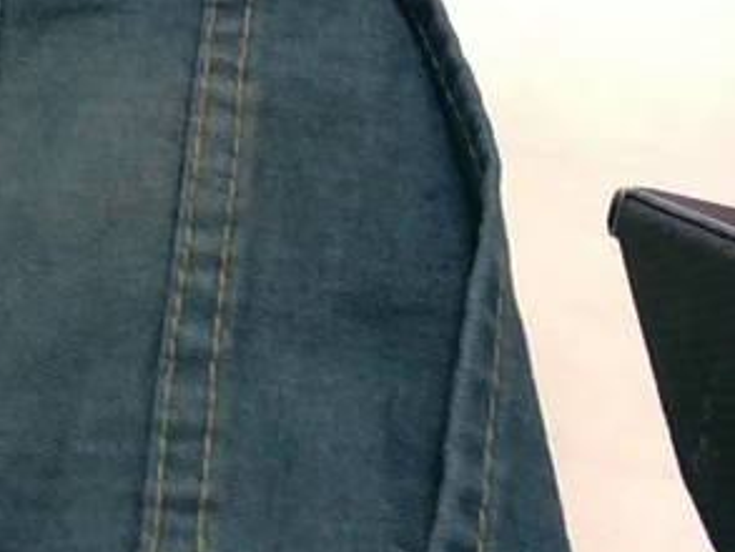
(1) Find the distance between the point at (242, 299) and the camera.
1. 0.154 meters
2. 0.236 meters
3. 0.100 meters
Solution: 1
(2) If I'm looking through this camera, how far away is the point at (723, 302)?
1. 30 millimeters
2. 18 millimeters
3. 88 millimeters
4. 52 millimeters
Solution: 3
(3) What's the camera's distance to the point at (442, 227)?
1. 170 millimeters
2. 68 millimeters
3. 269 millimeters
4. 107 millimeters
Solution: 1
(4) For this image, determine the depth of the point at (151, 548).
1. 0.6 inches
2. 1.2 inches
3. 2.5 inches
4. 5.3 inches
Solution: 4
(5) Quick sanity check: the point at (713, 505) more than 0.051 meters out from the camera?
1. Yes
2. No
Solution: 1
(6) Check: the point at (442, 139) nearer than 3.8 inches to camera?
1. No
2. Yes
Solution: 1
